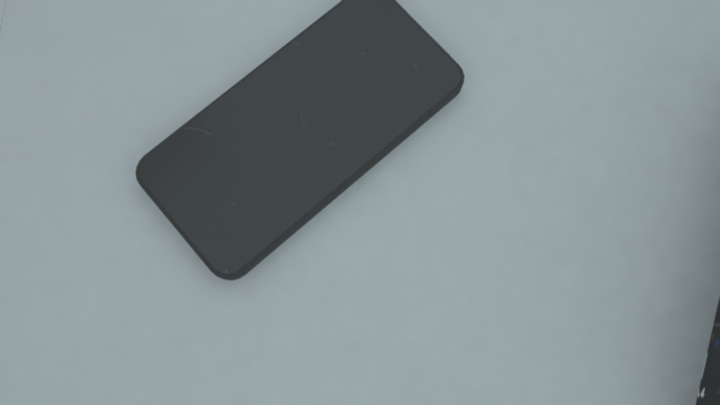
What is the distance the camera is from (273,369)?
26.0cm

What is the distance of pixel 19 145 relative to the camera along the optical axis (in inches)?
11.13

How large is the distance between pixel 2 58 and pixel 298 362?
0.20 meters

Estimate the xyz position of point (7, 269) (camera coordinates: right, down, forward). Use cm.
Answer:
(-15.1, 2.9, 27.0)

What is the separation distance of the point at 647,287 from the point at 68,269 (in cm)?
24.7

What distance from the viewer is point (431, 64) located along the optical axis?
0.28 m

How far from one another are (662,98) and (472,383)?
6.12 inches

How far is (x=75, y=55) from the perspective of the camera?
293 millimetres

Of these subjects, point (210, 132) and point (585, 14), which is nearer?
point (210, 132)

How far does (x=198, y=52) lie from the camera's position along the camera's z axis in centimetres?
29.3

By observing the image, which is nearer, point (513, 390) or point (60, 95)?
point (513, 390)

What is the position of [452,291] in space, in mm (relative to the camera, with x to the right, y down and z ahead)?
(39, 38, 268)

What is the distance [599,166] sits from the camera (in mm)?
281

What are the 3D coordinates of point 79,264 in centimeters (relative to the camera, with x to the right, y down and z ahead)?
(-12.0, 2.7, 27.0)

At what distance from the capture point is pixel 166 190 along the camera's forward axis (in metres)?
0.27

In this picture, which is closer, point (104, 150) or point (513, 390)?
point (513, 390)

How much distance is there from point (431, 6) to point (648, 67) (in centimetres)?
10.4

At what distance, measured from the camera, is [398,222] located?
275 millimetres

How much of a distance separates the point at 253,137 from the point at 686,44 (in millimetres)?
205

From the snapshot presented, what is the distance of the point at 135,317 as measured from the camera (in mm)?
265

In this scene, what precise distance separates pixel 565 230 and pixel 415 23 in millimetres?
114
